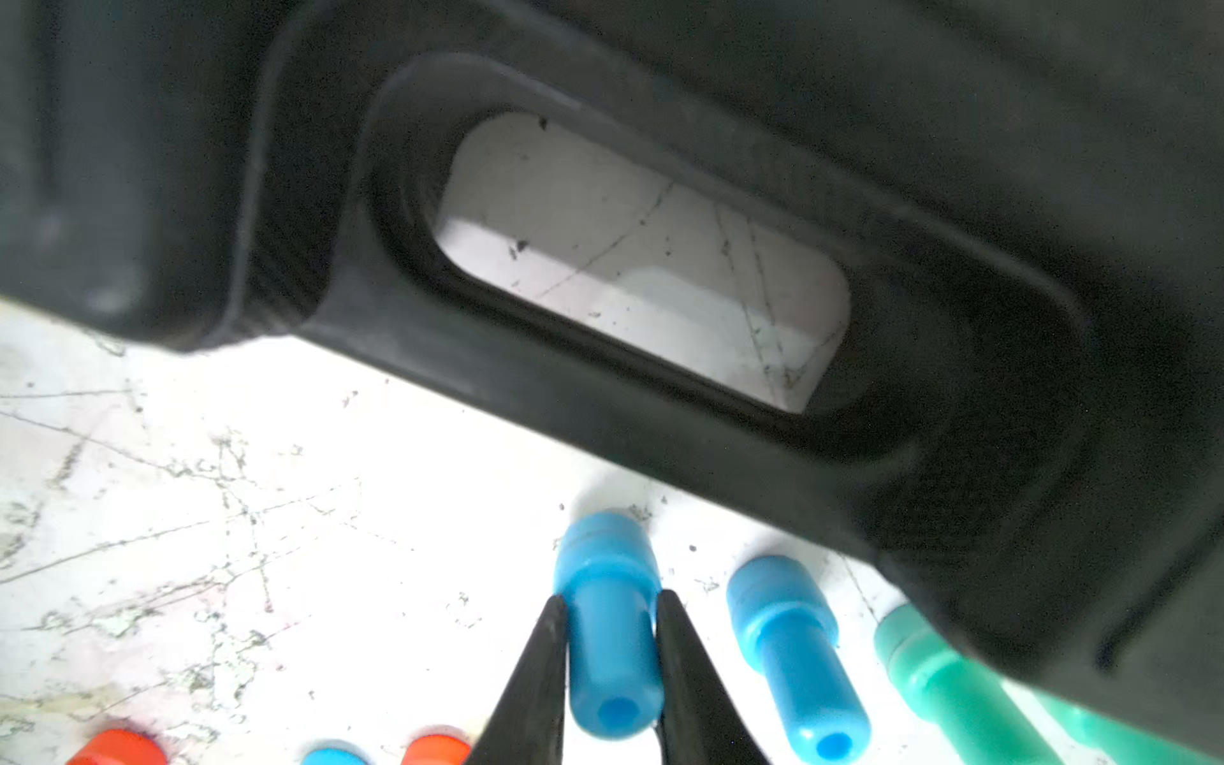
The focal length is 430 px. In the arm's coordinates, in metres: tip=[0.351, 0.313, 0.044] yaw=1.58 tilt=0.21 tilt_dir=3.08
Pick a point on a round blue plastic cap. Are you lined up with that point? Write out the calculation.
Round blue plastic cap: at (784, 623)
Going straight down, the gripper lands at: (608, 618)
Gap right in the image ~ 0.044 m
Gap up in the image ~ -0.010 m
Image right, in the arm's axes = (cos(yaw), sin(yaw)) = (cos(1.58), sin(1.58)) = (-0.009, 1.000)
Image up, in the arm's axes = (-sin(yaw), cos(yaw)) = (-1.000, -0.009)
Move = gap right * image right + gap up * image up = 0.044 * (-0.009, 1.000) + (-0.010) * (-1.000, -0.009) = (0.010, 0.044) m
Goal = tip + move = (0.351, 0.313) + (0.010, 0.044) = (0.361, 0.357) m
Distance to move = sqrt(0.010**2 + 0.044**2) = 0.045 m
Lined up (within 0.02 m)? 0.045 >= 0.02, so no
